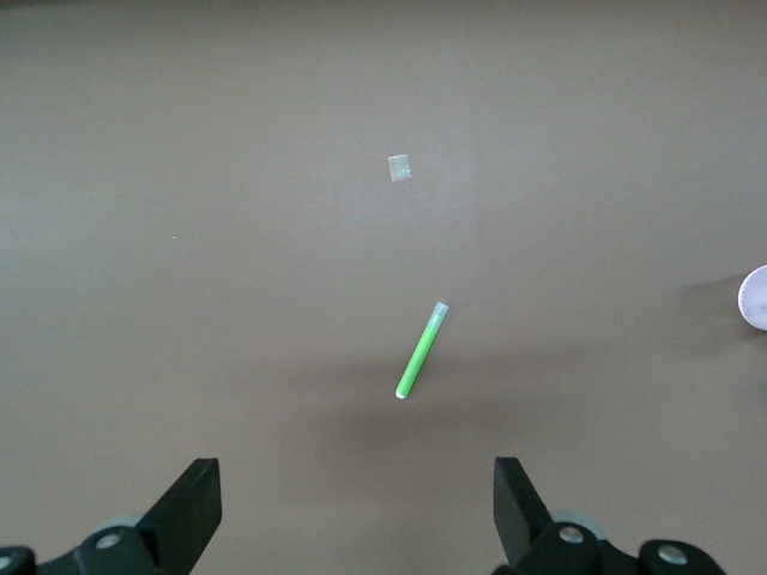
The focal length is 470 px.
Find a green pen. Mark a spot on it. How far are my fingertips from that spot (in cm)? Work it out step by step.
Where the fingertips would meet: pixel (358, 468), depth ≈ 16.4 cm
Green pen: pixel (421, 349), depth ≈ 57.7 cm
Ahead = object depth - fingertip depth = 57.7 - 16.4 = 41.3 cm
Right of the fingertips ≈ 5.2 cm
Down from the fingertips ≈ 0.8 cm
Distance = √(ahead² + right² + down²) = √(41.3² + 5.2² + 0.8²) = 41.6 cm
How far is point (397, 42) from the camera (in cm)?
55.4
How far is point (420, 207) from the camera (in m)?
0.571
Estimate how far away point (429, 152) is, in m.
0.564
